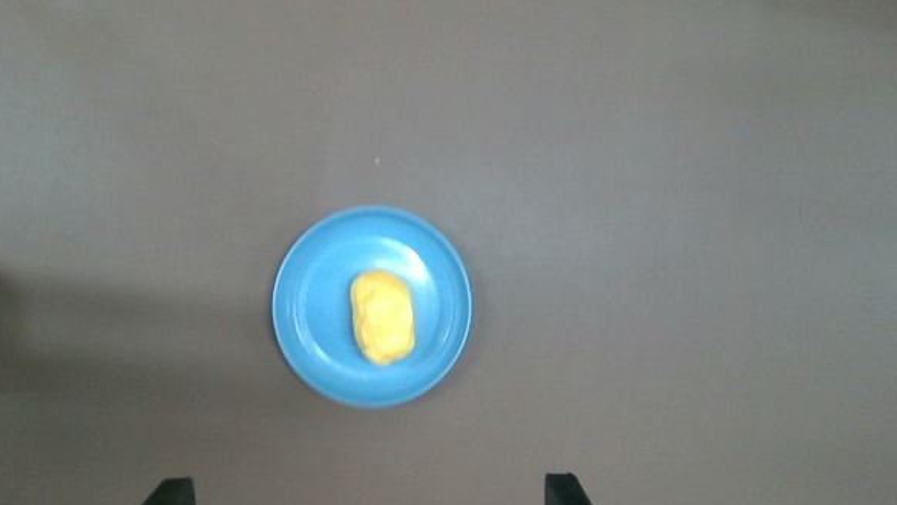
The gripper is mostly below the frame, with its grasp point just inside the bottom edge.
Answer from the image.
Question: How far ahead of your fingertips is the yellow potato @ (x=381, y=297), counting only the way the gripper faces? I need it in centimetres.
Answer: 40.1 cm

